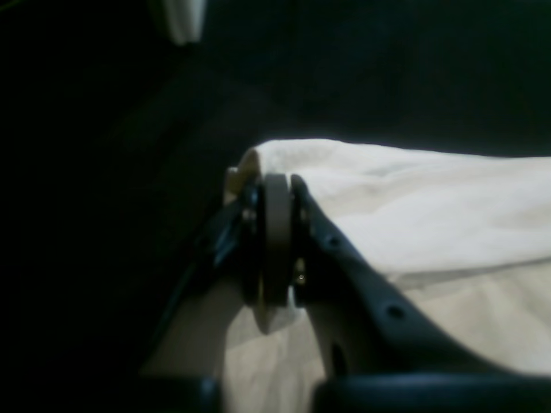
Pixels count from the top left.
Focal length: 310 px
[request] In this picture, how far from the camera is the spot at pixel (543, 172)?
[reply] about 20.2 cm
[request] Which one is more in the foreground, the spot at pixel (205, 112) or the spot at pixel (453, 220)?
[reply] the spot at pixel (453, 220)
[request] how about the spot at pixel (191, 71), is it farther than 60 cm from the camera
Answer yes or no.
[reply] no
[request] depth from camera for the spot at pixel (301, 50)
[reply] about 25.1 cm
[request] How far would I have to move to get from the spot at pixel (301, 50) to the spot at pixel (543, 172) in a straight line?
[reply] about 19.0 cm
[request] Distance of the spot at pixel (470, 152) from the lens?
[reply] about 22.9 cm
